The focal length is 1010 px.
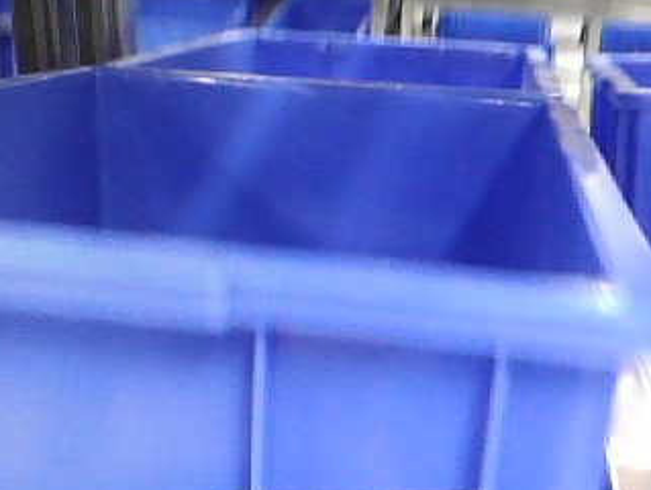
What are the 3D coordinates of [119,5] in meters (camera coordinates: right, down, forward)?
(-0.194, -0.226, 0.969)

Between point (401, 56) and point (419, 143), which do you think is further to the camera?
point (401, 56)

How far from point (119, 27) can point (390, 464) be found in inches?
30.23

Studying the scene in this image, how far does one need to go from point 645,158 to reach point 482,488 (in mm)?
583

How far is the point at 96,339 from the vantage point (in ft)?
0.923

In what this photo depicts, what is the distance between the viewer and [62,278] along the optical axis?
0.267m

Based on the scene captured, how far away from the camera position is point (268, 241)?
728 millimetres

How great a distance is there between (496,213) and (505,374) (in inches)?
16.34

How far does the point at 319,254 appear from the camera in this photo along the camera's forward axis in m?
0.724

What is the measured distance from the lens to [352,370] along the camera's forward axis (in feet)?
0.900

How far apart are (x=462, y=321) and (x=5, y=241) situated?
0.125 metres

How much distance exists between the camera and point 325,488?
0.956 ft

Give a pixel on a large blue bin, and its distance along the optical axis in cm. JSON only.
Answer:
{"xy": [176, 260], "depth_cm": 26.7}

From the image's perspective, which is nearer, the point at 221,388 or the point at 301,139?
the point at 221,388

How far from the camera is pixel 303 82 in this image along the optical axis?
0.692m

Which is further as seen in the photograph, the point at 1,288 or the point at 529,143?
the point at 529,143

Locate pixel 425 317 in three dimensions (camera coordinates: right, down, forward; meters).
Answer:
(0.026, 0.019, 0.256)

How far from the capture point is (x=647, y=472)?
1.554ft
